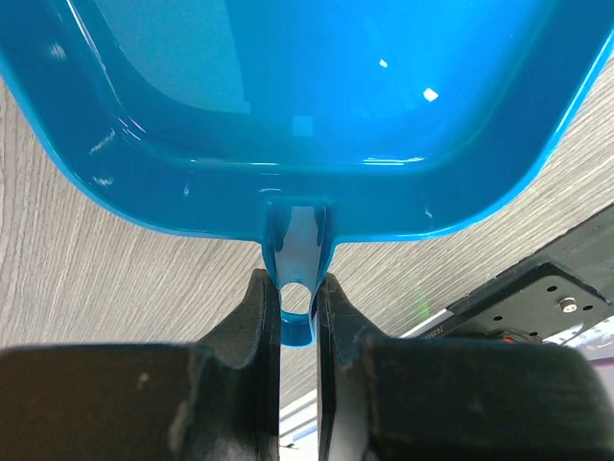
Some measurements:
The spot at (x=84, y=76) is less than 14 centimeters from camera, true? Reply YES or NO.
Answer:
YES
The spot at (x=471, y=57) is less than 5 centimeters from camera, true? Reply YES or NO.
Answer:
NO
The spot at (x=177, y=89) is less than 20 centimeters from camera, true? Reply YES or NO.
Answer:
YES
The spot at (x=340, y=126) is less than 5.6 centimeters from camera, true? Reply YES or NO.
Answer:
NO
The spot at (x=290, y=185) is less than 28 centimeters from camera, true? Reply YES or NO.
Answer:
YES
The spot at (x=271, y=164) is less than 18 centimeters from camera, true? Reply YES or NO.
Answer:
YES
